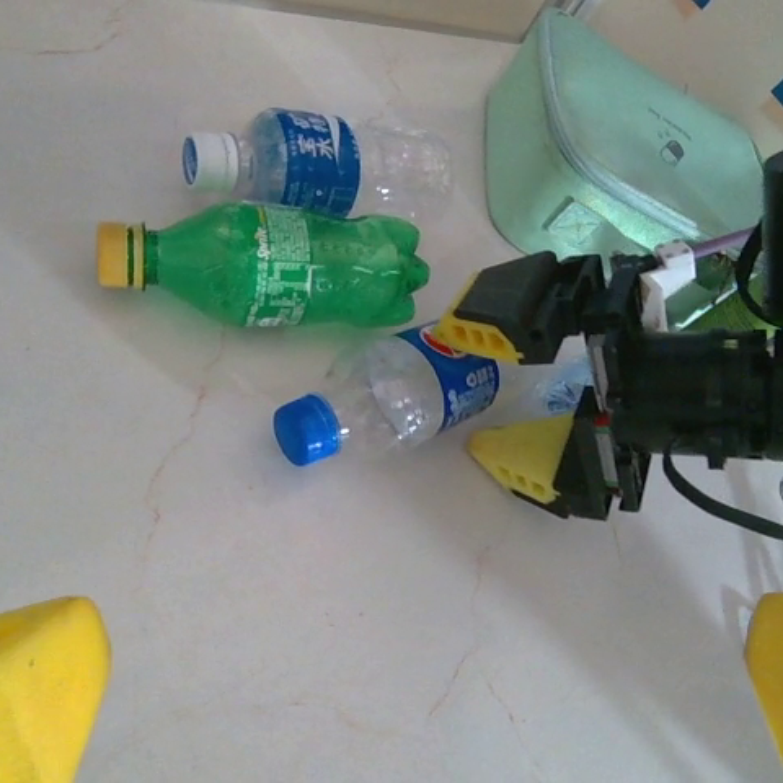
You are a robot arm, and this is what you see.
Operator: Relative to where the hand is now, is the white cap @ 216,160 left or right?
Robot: The white cap @ 216,160? left.
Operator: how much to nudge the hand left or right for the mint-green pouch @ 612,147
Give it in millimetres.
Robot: Roughly 138 millimetres to the right for the mint-green pouch @ 612,147.
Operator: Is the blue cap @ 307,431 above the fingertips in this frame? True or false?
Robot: True.
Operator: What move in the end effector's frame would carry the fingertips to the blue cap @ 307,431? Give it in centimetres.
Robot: In the gripper's own frame, the offset from the fingertips to the blue cap @ 307,431 is 5.1 centimetres to the left, 6.8 centimetres down and 17.9 centimetres forward.
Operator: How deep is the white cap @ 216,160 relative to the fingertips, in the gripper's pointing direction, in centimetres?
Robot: Around 28.1 centimetres to go.
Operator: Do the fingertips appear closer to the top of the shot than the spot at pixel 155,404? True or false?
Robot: False.
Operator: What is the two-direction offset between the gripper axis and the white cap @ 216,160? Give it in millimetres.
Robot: To center the white cap @ 216,160 on the tool axis, the gripper moves 107 millimetres to the left and 36 millimetres up.
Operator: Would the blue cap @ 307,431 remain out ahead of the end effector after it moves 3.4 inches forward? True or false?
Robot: true
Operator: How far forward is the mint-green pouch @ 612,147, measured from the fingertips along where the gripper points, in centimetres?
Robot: 42.5 centimetres more.
